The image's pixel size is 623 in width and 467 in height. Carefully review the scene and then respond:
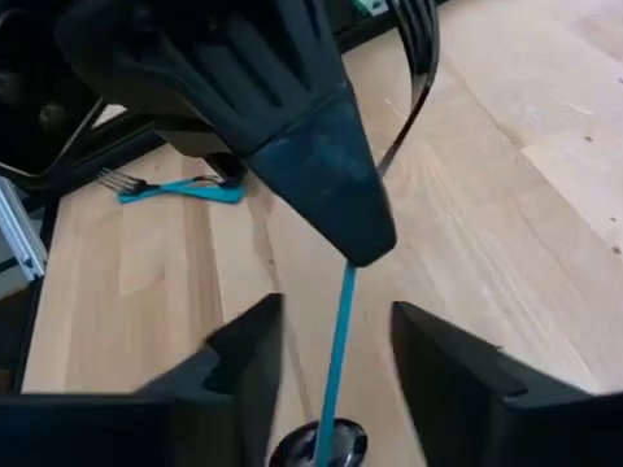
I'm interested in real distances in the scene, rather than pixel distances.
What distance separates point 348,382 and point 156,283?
0.185 metres

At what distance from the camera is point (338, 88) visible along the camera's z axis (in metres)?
0.098

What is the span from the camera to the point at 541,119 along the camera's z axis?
29.5 centimetres

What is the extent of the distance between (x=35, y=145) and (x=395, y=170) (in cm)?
24.0

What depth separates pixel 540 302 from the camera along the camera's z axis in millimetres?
228

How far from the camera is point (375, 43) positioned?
0.419 m

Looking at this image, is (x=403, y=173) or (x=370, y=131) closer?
(x=403, y=173)

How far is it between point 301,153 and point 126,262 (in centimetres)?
32.0

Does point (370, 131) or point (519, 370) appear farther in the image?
point (370, 131)

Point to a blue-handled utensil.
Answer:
[338,340]

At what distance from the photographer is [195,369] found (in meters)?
0.064

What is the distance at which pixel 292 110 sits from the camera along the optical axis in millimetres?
98

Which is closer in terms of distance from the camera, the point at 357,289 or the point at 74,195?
the point at 357,289

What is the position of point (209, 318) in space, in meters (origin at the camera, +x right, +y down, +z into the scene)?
(-0.074, 0.062, 0.302)

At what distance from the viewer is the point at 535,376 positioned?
64 mm

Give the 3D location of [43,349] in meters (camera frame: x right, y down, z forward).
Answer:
(-0.226, 0.098, 0.346)

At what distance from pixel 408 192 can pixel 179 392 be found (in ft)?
0.870

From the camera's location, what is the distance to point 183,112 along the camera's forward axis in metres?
0.103
